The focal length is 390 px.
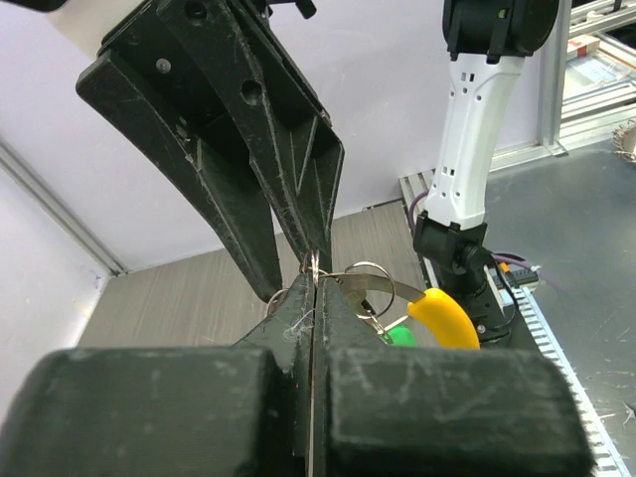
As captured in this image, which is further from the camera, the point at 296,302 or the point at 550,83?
the point at 550,83

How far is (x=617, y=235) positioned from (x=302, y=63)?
56.1 centimetres

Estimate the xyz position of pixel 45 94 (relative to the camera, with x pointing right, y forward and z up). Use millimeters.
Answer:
(-485, 683, 258)

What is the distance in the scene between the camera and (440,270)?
0.56 meters

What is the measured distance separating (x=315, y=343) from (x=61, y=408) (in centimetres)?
5.9

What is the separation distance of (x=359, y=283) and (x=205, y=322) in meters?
0.62

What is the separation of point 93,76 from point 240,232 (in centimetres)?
8.2

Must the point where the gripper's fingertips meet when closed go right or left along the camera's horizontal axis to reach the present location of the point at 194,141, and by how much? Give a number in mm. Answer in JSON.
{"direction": "left", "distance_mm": 52}

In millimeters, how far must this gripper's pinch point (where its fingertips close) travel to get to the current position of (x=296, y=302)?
38

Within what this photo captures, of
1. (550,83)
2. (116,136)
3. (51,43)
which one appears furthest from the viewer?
(116,136)

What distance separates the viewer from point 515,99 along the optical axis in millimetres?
708

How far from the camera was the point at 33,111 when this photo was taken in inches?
27.69

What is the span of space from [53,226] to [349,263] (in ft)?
2.12

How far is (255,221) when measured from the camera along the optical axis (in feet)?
0.60

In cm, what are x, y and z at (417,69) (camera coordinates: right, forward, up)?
(17.3, 67.3, 29.7)

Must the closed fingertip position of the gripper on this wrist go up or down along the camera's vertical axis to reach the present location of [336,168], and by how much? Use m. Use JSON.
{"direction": "up", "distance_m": 0.053}

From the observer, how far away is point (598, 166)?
674 millimetres

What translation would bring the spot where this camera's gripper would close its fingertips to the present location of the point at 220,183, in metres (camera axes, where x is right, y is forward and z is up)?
(-0.041, 0.020, 0.042)

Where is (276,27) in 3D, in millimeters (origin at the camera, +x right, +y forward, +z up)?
(-67, 621, 342)

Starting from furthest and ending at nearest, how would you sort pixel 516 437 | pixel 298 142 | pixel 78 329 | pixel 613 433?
pixel 78 329 > pixel 613 433 > pixel 298 142 > pixel 516 437

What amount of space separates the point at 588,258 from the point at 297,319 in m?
0.60

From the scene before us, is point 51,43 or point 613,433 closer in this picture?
point 613,433

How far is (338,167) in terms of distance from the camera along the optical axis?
0.642ft

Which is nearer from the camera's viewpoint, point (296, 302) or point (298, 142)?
point (296, 302)

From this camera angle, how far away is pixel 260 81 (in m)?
0.15

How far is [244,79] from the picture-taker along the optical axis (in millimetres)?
145

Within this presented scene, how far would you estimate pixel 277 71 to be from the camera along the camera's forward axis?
0.539 feet
